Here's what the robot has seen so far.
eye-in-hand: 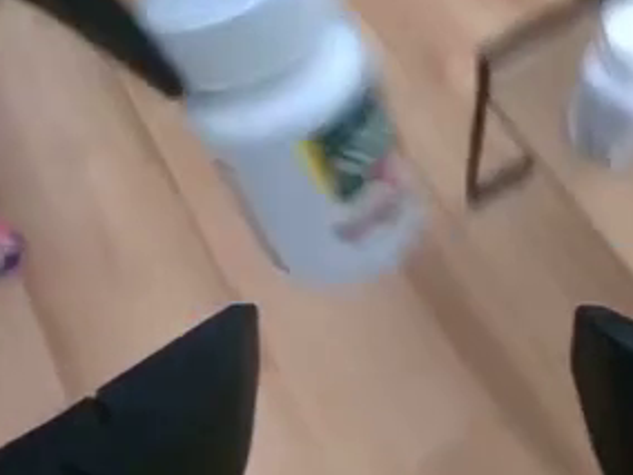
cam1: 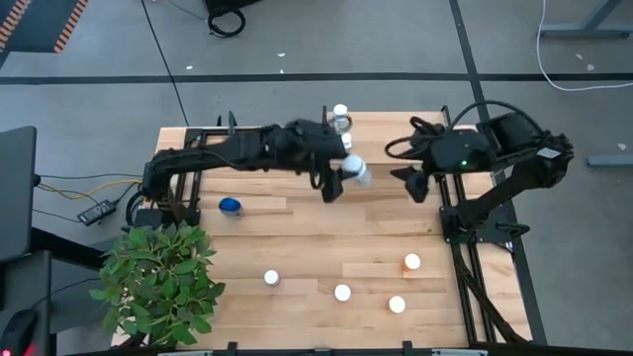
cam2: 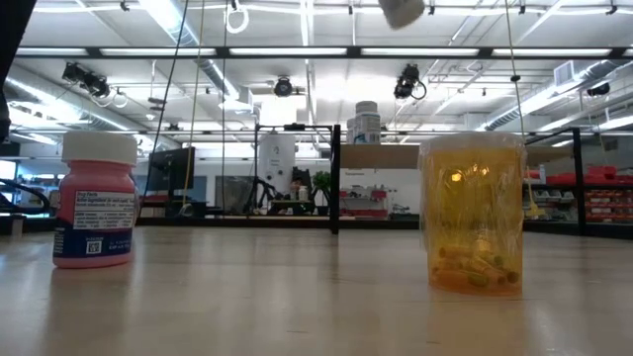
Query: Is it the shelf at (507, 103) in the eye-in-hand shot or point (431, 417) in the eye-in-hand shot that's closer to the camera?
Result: shelf at (507, 103) in the eye-in-hand shot
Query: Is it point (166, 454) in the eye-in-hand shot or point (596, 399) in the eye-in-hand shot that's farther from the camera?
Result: point (596, 399) in the eye-in-hand shot
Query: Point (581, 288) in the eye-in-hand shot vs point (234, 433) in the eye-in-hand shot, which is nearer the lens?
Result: point (234, 433) in the eye-in-hand shot
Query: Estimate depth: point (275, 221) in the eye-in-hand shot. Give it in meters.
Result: 0.187
